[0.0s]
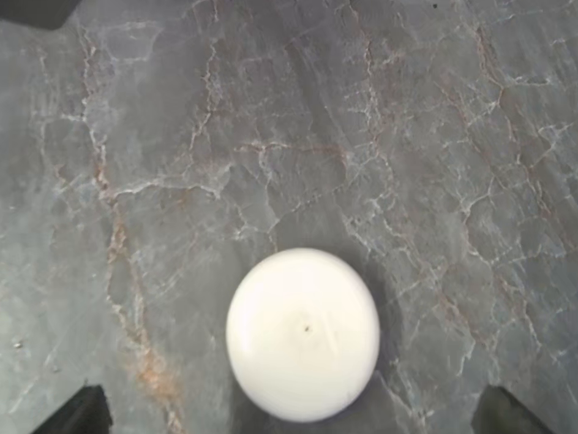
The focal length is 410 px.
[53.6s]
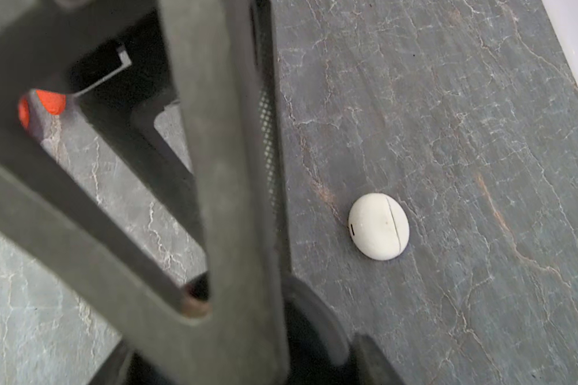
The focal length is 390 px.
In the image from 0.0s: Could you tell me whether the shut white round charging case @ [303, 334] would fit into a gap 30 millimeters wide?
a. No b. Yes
a
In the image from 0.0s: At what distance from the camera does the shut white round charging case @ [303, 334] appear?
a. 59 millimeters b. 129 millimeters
b
